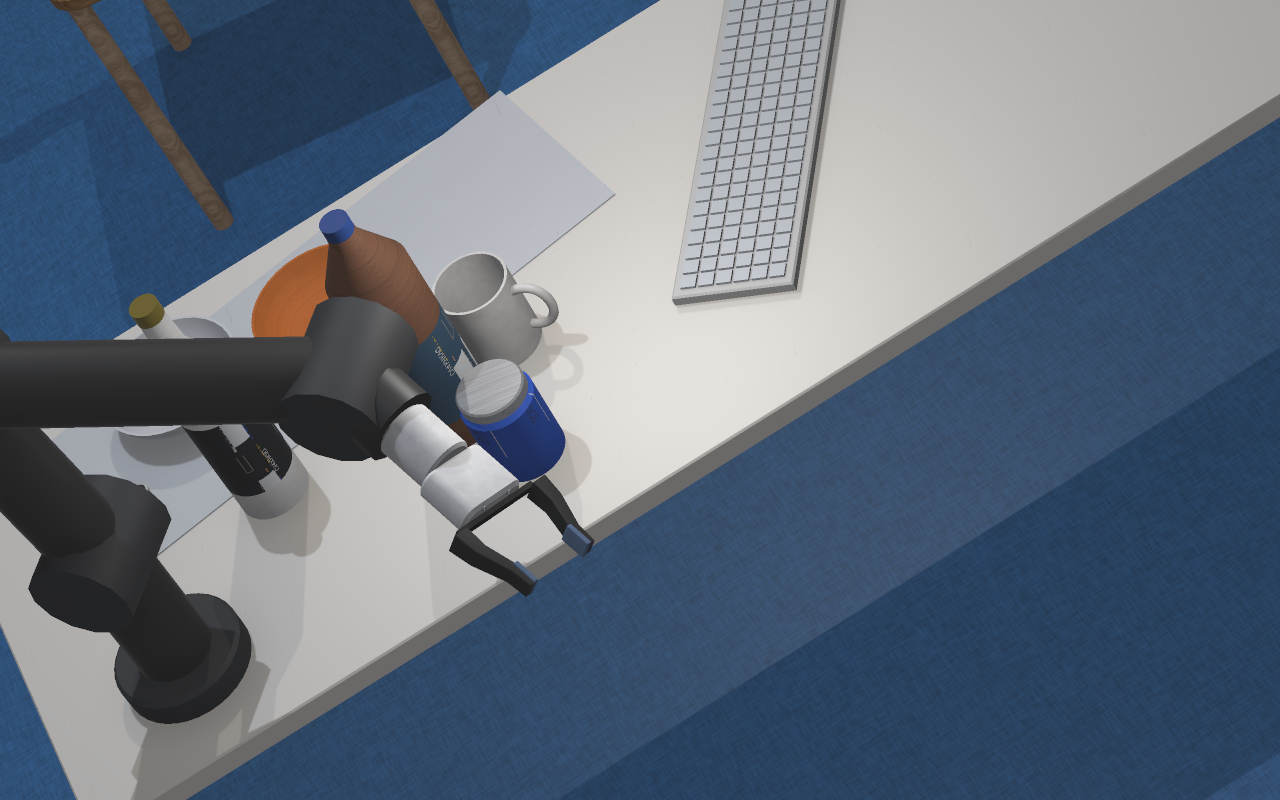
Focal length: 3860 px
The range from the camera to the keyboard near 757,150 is 4.0 meters.
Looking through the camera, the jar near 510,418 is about 3.7 meters away.
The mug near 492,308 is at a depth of 3.8 meters.
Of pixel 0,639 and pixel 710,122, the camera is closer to pixel 710,122.
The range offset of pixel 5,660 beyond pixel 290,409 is 1.3 meters.
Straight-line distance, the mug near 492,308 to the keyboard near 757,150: 0.3 meters.
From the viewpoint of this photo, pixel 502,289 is 3.8 meters away.
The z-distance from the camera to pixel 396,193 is 4.1 meters.
